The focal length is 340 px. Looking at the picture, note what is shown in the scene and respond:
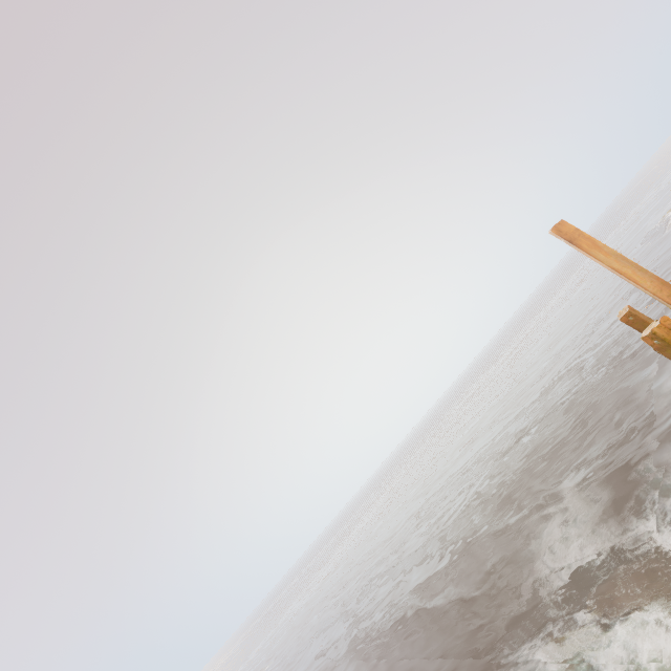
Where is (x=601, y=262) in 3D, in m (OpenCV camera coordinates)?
(5.30, -1.45, 6.69)

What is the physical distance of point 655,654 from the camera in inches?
211

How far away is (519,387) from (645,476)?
28.8 metres

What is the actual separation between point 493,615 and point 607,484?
550 centimetres

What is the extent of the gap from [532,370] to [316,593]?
152 feet

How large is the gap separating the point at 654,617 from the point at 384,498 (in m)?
76.6

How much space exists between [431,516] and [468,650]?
17465 millimetres

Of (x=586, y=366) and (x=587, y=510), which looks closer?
(x=587, y=510)

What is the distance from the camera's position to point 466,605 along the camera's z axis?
12445 millimetres

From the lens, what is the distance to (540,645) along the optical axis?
8.19 m

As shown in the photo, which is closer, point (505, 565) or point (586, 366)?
point (505, 565)

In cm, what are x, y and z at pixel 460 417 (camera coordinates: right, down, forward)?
(2413, 1585, 6462)

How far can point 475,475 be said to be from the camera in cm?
2475

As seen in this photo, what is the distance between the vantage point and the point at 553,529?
1133 centimetres

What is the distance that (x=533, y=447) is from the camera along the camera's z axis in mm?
18891

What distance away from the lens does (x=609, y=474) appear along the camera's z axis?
35.9ft

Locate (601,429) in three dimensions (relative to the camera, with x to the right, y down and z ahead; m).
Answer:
(10.85, 3.83, 13.70)

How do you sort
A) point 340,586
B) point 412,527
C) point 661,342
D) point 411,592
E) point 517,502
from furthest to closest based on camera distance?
1. point 340,586
2. point 412,527
3. point 411,592
4. point 517,502
5. point 661,342

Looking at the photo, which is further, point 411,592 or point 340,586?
point 340,586

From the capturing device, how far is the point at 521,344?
2788 inches

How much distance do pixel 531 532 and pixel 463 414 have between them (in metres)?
55.0

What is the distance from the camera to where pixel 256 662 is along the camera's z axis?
5212 centimetres

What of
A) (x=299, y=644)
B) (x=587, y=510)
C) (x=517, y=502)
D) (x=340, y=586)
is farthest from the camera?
(x=340, y=586)
